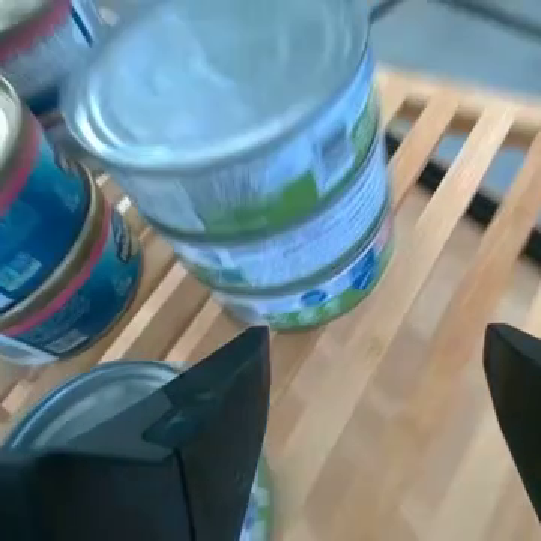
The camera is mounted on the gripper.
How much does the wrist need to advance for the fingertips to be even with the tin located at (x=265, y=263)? Something like 4.2 centimetres.
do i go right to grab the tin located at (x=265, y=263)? no
